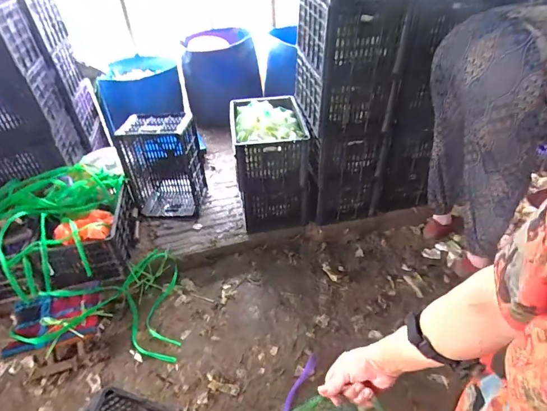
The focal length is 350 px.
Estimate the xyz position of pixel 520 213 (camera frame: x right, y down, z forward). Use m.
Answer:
(1.051, 0.035, 1.508)

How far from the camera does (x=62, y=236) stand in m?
1.25

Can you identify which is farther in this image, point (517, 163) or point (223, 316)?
point (223, 316)

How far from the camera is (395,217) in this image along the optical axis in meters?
1.50

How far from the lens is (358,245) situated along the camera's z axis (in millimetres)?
1557

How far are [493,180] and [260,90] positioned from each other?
1345mm

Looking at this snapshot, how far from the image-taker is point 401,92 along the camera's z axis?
1208 mm

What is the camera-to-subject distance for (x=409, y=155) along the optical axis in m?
1.39

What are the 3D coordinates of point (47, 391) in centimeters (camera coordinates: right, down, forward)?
(-73.9, 60.6, 116.0)

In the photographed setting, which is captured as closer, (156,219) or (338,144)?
(338,144)

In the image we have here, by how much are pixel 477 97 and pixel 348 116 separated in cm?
39.5

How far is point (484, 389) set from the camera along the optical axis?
377 millimetres

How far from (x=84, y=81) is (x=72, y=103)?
174 mm

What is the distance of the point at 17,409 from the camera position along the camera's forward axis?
1.14 meters

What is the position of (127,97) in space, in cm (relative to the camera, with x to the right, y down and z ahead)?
(-75.3, -55.3, 182.9)

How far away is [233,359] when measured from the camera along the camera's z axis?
121.8cm

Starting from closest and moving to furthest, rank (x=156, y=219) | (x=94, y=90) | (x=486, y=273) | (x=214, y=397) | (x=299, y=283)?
(x=486, y=273), (x=214, y=397), (x=299, y=283), (x=156, y=219), (x=94, y=90)

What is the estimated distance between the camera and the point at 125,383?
3.845 ft

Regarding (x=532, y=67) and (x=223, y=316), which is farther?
(x=223, y=316)

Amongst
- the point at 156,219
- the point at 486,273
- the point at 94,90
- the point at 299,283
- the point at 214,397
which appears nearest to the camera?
the point at 486,273

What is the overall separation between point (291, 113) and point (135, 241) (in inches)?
33.24

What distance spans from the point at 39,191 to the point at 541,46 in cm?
168.3

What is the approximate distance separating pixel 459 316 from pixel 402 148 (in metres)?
1.07
